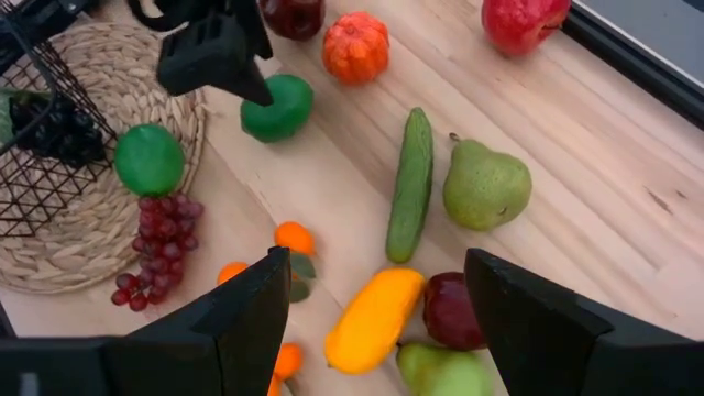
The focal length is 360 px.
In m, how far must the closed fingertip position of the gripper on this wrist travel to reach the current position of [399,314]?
0.232

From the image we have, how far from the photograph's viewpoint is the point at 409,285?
333 millimetres

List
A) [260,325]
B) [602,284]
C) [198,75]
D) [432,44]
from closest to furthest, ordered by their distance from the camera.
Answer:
[260,325]
[198,75]
[602,284]
[432,44]

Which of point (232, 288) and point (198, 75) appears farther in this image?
point (198, 75)

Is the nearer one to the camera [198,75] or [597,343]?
[597,343]

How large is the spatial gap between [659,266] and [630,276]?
2.7 centimetres

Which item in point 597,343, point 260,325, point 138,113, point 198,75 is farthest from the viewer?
point 138,113

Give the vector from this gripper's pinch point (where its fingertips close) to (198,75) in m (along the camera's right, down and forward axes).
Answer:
(-0.102, -0.095, 0.108)

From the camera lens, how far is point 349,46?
14.75 inches

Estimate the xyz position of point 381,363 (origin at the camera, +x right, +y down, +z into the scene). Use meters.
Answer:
(0.033, 0.163, 0.355)

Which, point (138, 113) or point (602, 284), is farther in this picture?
point (138, 113)

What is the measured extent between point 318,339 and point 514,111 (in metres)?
0.323

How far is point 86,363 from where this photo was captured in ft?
0.115

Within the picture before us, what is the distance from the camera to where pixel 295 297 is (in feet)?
1.206

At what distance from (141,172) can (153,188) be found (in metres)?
0.021

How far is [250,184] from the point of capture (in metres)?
0.425

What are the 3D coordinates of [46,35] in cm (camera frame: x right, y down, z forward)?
(-44.8, -24.6, 52.5)

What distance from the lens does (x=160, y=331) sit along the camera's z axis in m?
0.059

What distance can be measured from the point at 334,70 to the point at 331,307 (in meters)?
0.257

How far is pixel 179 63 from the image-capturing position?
0.687 feet

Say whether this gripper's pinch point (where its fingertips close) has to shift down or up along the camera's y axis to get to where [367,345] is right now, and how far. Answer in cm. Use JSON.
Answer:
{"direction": "down", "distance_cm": 11.0}

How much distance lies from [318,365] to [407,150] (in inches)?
9.46

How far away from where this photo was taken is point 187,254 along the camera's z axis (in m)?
0.418

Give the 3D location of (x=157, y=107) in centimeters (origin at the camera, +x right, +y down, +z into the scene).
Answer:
(-24.6, -12.1, 45.8)

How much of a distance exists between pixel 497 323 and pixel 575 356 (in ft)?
0.084

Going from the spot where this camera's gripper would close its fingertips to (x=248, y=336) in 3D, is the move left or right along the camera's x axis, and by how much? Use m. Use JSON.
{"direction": "left", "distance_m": 0.031}

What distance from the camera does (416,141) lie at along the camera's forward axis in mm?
369
